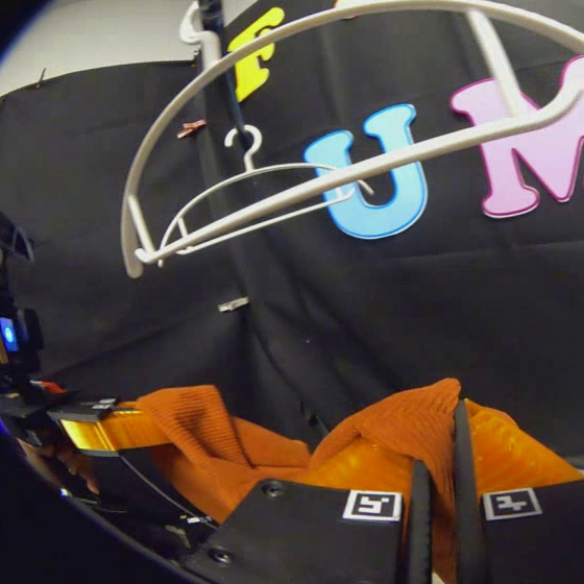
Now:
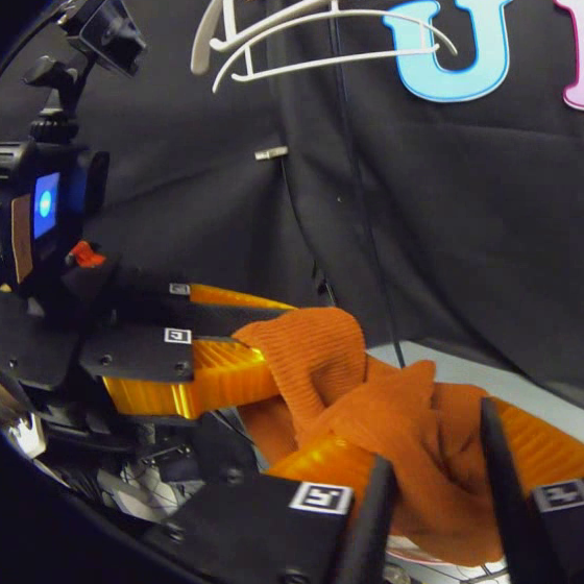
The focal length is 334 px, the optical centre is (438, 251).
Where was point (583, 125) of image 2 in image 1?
[508, 232]
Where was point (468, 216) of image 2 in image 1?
[430, 338]
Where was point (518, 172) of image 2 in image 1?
[462, 290]
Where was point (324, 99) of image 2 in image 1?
[271, 249]
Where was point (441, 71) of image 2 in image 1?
[369, 208]
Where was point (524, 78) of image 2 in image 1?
[443, 198]
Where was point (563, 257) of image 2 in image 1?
[530, 355]
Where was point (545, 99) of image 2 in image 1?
[468, 215]
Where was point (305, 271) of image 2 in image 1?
[293, 408]
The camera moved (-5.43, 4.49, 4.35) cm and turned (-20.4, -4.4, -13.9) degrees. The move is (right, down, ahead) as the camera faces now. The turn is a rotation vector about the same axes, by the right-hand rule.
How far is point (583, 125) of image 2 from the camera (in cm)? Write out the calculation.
Same point in image 1: (508, 232)
Lens distortion: too large to triangulate
Estimated depth: about 54.4 cm
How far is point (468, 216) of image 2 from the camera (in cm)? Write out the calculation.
Same point in image 1: (430, 338)
Lens distortion: too large to triangulate
Estimated depth: about 81.3 cm
